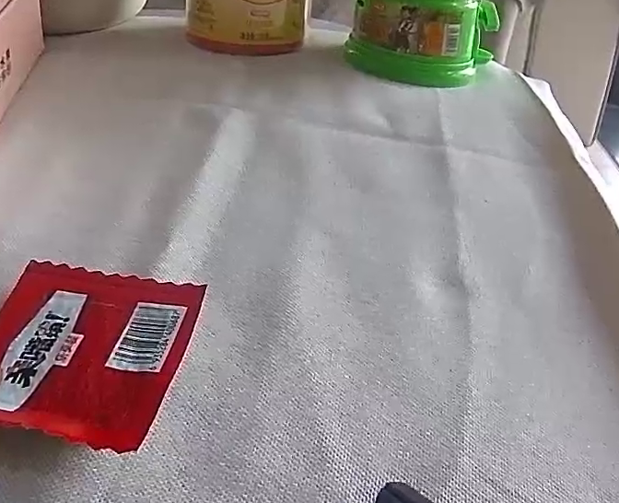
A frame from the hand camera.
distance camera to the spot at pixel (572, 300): 10 in
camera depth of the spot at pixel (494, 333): 9 in
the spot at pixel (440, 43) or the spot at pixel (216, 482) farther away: The spot at pixel (440, 43)
